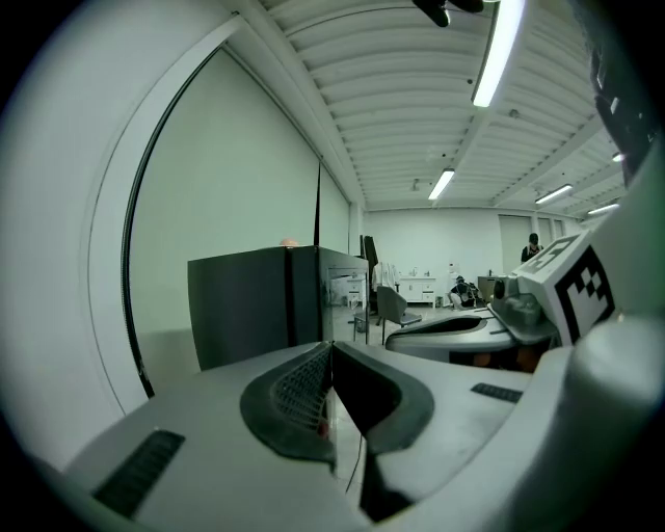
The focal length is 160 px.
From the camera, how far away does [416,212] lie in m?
4.086

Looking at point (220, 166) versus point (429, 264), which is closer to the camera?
point (220, 166)

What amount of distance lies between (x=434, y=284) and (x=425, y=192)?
238.8 centimetres

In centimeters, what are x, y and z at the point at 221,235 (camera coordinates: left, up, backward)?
(59.3, 15.8, -74.1)

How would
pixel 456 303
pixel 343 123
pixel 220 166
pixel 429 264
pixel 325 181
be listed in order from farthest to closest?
pixel 429 264 > pixel 456 303 > pixel 325 181 > pixel 343 123 > pixel 220 166

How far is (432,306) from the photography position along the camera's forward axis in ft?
11.639

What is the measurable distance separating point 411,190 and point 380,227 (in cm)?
162.4

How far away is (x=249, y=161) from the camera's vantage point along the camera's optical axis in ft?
2.883

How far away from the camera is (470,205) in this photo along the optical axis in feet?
11.108

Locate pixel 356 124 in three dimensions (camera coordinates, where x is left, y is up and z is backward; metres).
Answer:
(-0.341, 1.884, -1.671)

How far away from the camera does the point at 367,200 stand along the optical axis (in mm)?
4222

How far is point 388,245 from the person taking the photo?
4.276 metres

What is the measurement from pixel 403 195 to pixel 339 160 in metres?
2.467

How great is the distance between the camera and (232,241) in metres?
0.813

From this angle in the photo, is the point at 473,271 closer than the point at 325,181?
No

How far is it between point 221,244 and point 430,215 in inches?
190.97

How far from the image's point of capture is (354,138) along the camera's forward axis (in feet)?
6.416

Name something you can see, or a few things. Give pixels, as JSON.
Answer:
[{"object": "fridge", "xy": [260, 307]}]
